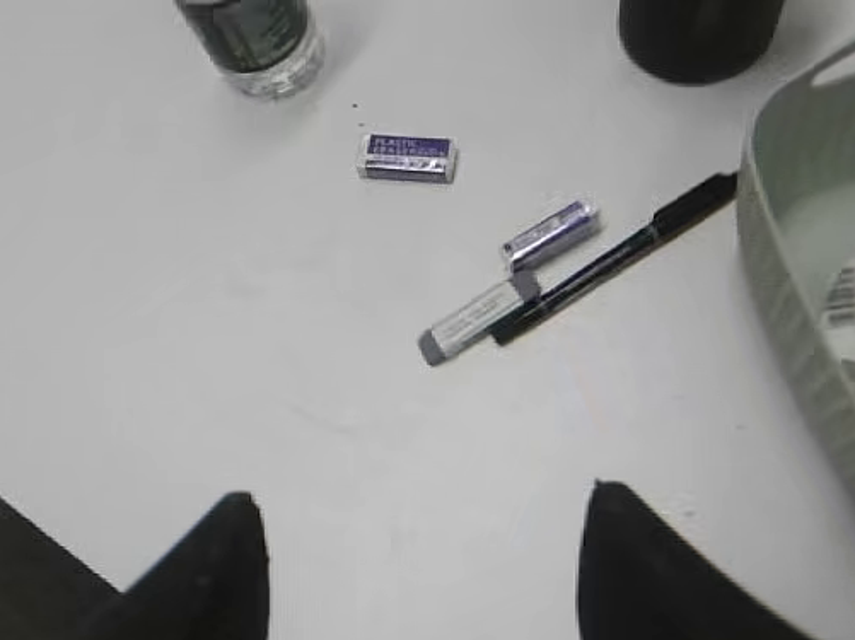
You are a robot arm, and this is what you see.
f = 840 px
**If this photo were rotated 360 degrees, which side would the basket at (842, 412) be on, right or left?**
Right

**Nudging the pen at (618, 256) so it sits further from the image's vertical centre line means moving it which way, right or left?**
Right

